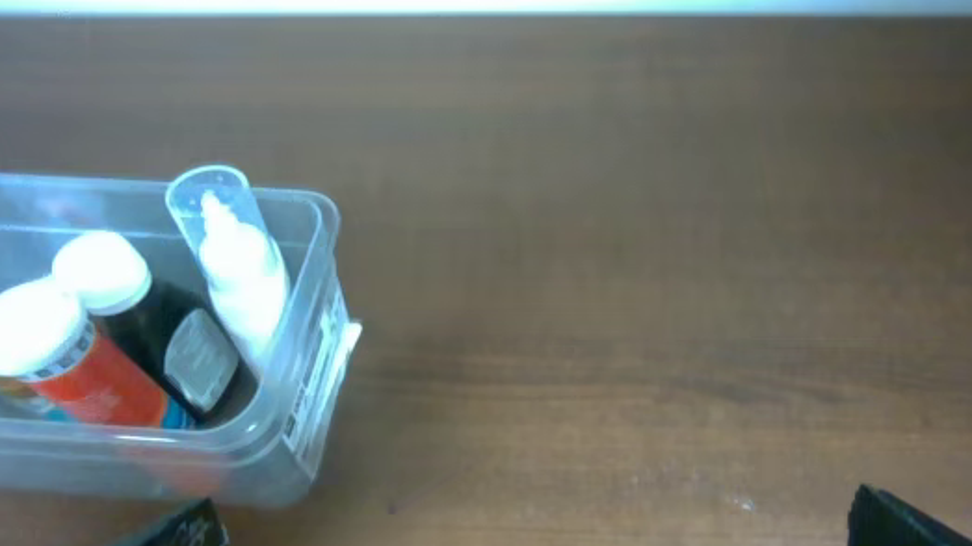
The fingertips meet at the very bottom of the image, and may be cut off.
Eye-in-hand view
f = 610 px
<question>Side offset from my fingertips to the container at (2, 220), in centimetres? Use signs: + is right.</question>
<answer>-26.7</answer>
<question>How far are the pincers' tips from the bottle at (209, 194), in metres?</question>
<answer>0.191</answer>
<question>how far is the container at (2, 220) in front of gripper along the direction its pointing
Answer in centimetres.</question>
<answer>23.0</answer>
